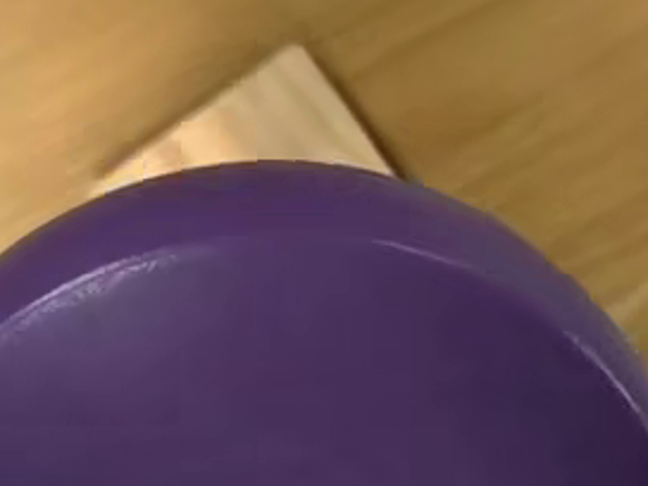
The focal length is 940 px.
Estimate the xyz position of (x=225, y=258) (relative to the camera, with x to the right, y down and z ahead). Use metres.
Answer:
(-0.007, 0.001, 0.067)

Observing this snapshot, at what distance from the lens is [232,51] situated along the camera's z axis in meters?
0.31

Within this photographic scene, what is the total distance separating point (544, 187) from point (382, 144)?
0.06 m

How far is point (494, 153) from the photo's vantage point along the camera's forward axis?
1.079 ft

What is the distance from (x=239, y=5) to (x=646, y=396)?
10.27 inches

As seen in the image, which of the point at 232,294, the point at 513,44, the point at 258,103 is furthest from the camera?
the point at 513,44

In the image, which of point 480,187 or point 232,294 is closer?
point 232,294

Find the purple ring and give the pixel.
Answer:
(272, 356)

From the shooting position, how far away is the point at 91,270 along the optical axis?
2.62 inches

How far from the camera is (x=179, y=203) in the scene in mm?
71

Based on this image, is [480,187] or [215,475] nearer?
[215,475]

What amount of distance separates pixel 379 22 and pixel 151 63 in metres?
0.08

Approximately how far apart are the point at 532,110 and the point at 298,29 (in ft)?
0.28

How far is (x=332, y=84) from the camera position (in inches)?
12.57

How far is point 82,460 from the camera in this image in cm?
7.0

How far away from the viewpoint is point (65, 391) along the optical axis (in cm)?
6.8

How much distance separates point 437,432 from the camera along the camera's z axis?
0.07 meters

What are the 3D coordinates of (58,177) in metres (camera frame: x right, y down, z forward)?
(-0.089, -0.022, 0.308)
